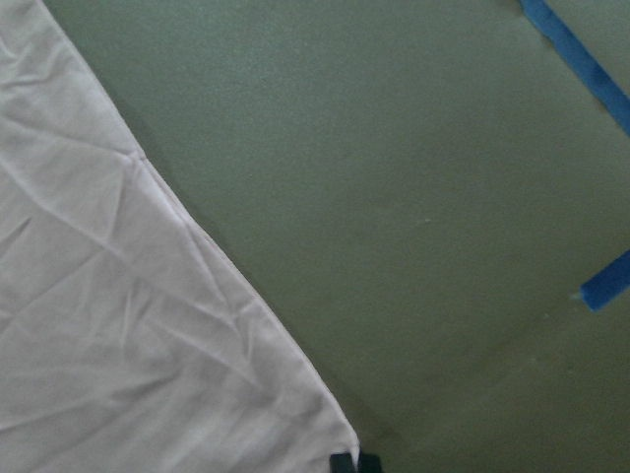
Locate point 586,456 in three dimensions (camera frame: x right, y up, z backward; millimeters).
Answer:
(92, -76, -154)

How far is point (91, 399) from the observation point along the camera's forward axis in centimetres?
16.0

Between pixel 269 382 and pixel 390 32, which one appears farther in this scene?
pixel 390 32

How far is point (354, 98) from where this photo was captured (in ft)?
0.584

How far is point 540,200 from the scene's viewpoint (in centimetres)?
17.0

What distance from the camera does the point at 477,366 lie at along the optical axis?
16.0 centimetres

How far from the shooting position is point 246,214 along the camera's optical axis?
17.1 centimetres

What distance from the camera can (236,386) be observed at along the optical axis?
0.160 metres

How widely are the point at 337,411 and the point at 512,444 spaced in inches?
2.40

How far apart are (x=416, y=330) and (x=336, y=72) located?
0.104m

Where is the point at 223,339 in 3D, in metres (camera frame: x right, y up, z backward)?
(-0.033, -0.037, -0.162)

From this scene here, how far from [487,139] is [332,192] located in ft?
0.207

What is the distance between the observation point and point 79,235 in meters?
0.170

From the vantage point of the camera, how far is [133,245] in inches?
6.62

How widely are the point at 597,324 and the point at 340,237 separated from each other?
0.316 feet

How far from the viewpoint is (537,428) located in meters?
0.156

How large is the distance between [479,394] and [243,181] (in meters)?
0.115

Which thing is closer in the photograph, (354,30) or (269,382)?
(269,382)

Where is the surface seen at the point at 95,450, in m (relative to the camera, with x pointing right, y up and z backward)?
(-0.076, -0.075, -0.157)

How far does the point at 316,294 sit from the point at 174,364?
5.6 centimetres
